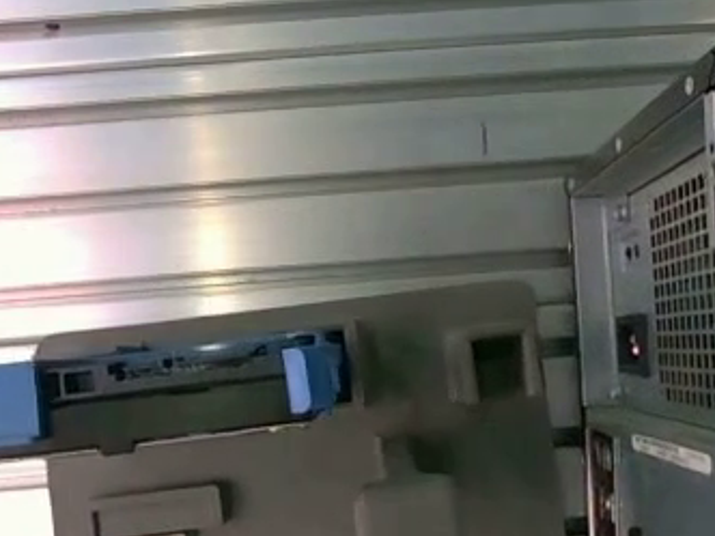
How far away from the viewer does the disk at column 149, row 395 sit? 0.223 m.
What's the distance from my viewpoint to the spot at pixel column 410, row 229? 0.381 m.
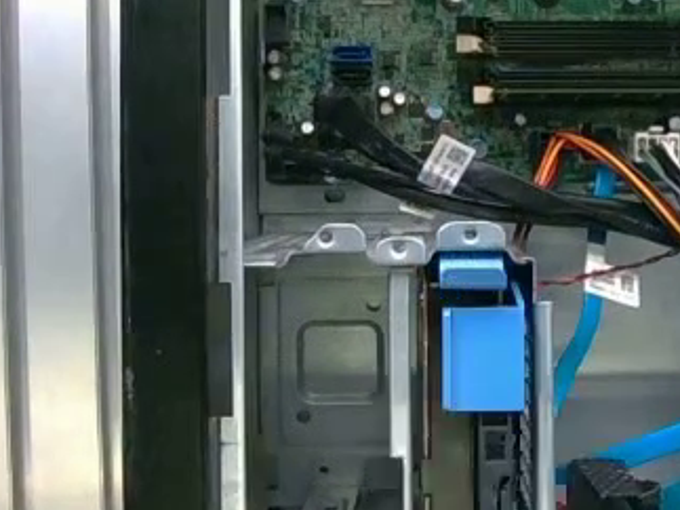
How far away from the viewer does the metal drive cage at column 346, row 378 sit? 0.373 m.
What's the distance from my viewpoint to the disk at column 483, row 386? 0.211 m.
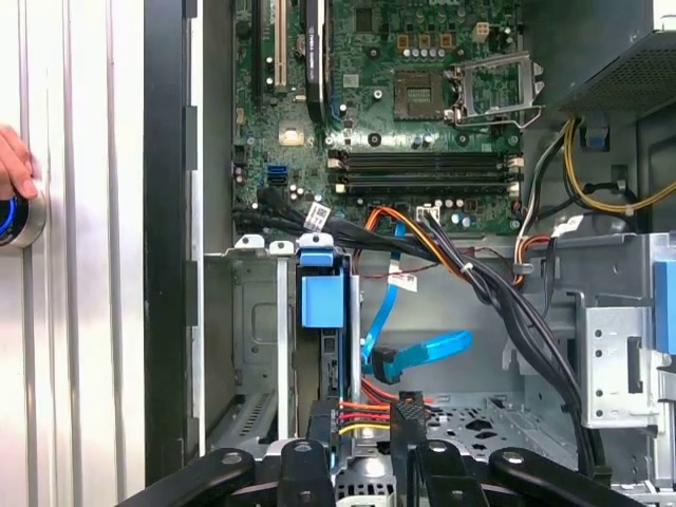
How far away from the viewer does the blue-bracketed silver hard drive at column 323, row 317 sit? 0.214 m.
What's the distance from my viewpoint to the spot at pixel column 283, row 212? 0.299 m.
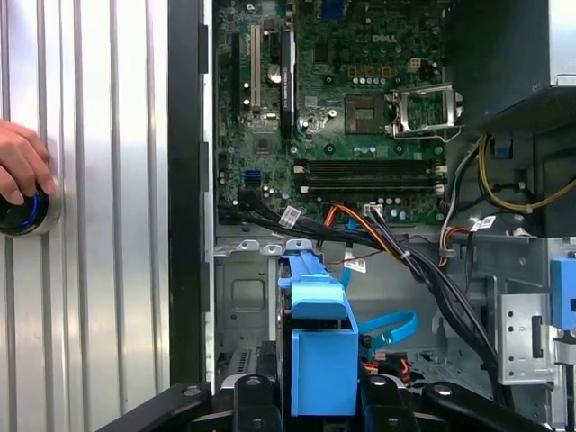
How far away from the viewer does the blue-ringed button at column 20, row 215 sit? 0.351 m.
What's the distance from my viewpoint to the spot at pixel column 562, row 249? 0.239 m.
